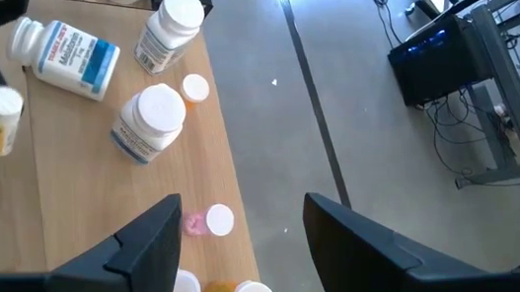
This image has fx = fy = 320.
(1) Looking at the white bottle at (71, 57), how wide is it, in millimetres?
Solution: About 54 mm
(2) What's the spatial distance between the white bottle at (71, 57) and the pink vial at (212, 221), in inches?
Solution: About 7.2 in
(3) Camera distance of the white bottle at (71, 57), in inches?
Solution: About 10.7 in
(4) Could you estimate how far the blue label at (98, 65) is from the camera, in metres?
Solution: About 0.276 m
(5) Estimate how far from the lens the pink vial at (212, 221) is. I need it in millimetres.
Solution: About 268 mm
